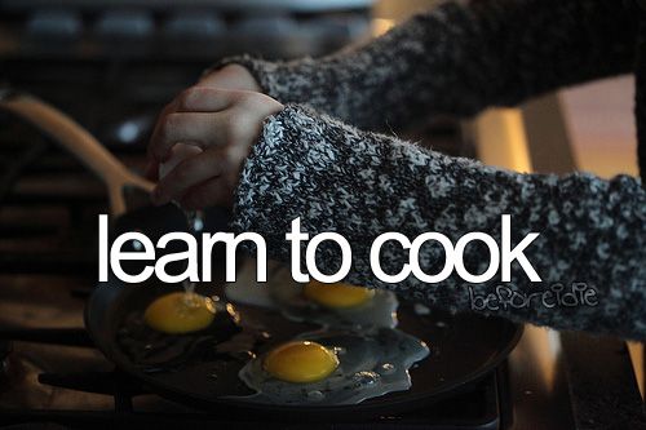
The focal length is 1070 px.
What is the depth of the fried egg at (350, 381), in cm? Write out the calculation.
Edges: (241, 368), (427, 356)
Physical size ≈ 11.3 cm
Size in pixels = √((427 − 241)² + (368 − 356)²) = 186 px
Depth = focal length × physical size / size in pixels = 1070 × 11.3 / 186 = 65.0 cm
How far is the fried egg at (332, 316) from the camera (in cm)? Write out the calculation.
Edges: (273, 297), (397, 308)
Physical size ≈ 8.6 cm
Size in pixels = √((397 − 273)² + (308 − 297)²) = 124 px
Depth = focal length × physical size / size in pixels = 1070 × 8.6 / 124 = 74.2 cm
